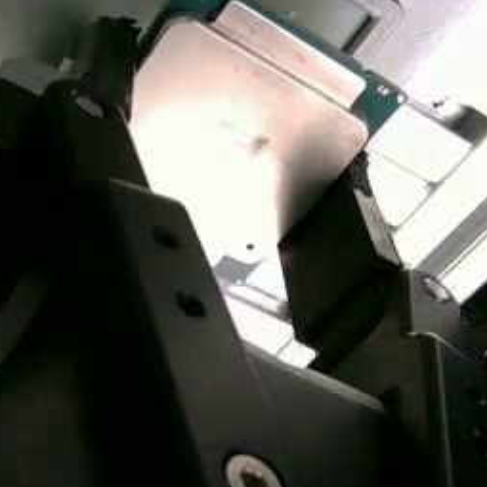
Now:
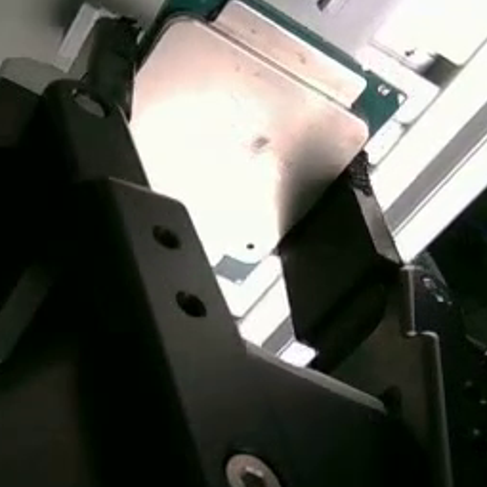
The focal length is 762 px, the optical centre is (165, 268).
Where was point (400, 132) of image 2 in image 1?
[427, 191]
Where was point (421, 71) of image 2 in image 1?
[449, 124]
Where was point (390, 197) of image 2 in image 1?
[413, 260]
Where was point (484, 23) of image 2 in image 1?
out of view
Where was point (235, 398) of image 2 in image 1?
on the gripper
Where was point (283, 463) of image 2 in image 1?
on the gripper
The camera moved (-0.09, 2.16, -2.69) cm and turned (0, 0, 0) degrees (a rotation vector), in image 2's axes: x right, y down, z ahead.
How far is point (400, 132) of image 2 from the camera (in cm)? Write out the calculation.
Match in image 1: (427, 191)
Lens distortion: small
Without the rotation = (427, 191) rotated by (0, 0, 0) degrees = (427, 191)
Disparity in y = 191 - 132 = 59 px
Pixels from centre = 191 - 268 = -77 px
Depth = (focal length · move down - pixels from centre · move ahead) / disparity = (762 · 2.16 - (-77) · (-2.69)) / 59 = (1645.92 - 207.13) / 59 = 1438.79 / 59 = 24.4 cm
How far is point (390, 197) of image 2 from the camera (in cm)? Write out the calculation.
Match in image 1: (413, 260)
Lens distortion: small
Without the rotation = (413, 260) rotated by (0, 0, 0) degrees = (413, 260)
Disparity in y = 260 - 197 = 63 px
Pixels from centre = 260 - 268 = -8 px
Depth = (focal length · move down - pixels from centre · move ahead) / disparity = (762 · 2.16 - (-8) · (-2.69)) / 63 = (1645.92 - 21.52) / 63 = 1624.4 / 63 = 25.8 cm
